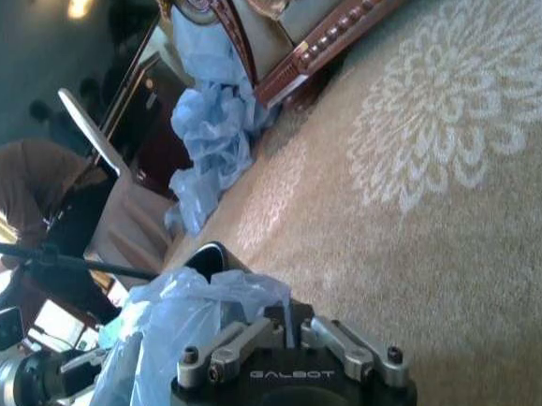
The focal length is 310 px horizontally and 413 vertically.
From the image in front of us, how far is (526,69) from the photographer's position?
447 mm

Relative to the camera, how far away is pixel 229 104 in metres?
1.331

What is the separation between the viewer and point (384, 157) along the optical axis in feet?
2.014

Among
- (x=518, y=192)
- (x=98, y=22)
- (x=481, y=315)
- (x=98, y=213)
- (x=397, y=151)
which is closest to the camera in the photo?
(x=481, y=315)

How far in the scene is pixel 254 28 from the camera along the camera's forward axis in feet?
3.092

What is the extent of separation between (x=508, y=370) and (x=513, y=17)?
17.61 inches

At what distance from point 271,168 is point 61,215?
1.221m

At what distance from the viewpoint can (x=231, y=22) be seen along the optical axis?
0.968 m

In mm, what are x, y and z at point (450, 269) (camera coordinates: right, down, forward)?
(233, 65, 396)

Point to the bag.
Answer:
(179, 330)

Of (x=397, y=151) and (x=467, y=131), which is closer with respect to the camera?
(x=467, y=131)

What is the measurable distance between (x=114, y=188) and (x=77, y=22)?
1.005 metres

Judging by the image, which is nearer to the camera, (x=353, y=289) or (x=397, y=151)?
(x=353, y=289)

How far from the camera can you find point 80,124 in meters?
1.820

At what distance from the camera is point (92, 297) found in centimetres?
159.5

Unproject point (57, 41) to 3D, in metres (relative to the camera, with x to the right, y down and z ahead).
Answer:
(-1.447, -0.820, 2.047)

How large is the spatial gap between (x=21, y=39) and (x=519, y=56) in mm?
2610

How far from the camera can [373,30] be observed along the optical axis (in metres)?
0.941
